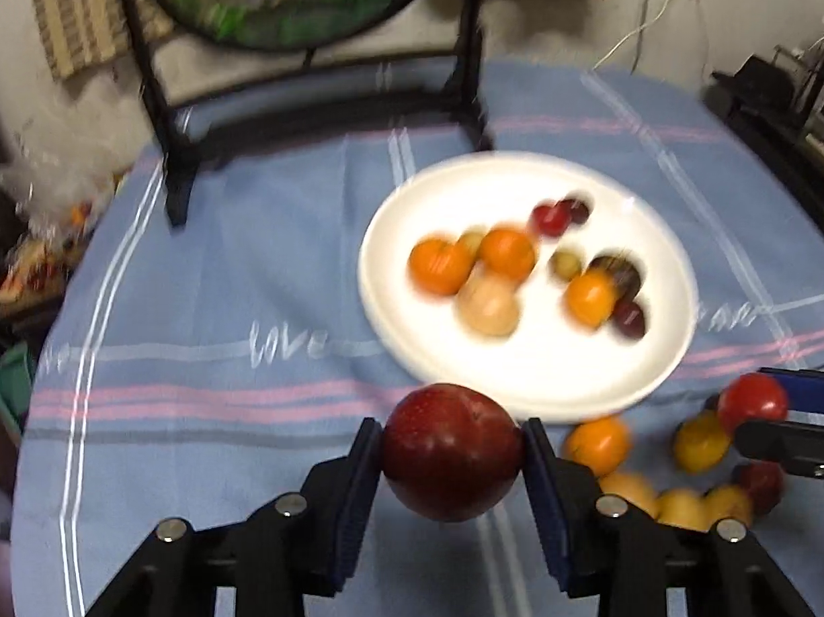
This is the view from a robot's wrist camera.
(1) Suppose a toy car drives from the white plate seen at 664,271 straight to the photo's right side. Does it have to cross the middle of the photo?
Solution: No.
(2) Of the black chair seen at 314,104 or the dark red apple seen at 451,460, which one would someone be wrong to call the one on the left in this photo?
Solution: The dark red apple.
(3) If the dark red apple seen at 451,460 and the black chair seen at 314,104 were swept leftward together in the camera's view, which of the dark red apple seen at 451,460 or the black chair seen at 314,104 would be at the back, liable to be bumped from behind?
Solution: The dark red apple.
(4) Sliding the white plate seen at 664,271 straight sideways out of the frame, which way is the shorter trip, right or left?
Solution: Right.
